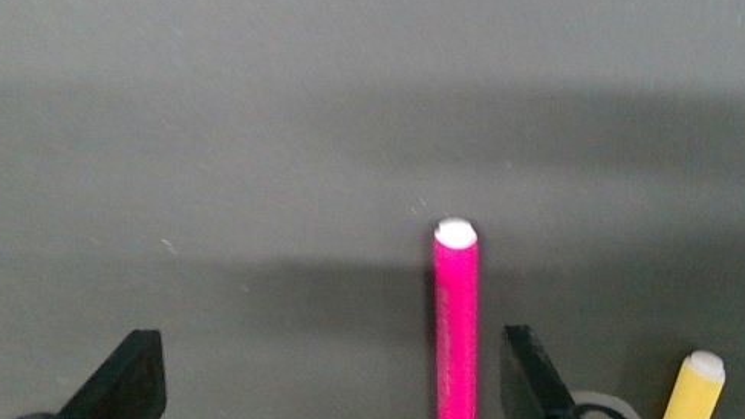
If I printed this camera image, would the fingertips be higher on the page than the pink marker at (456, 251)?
No.
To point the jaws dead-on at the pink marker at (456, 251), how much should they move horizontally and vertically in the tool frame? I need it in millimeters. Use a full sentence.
To point right at the pink marker at (456, 251), I need to shift 43 millimeters to the right and 15 millimeters up.
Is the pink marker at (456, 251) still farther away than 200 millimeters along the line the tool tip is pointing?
No.
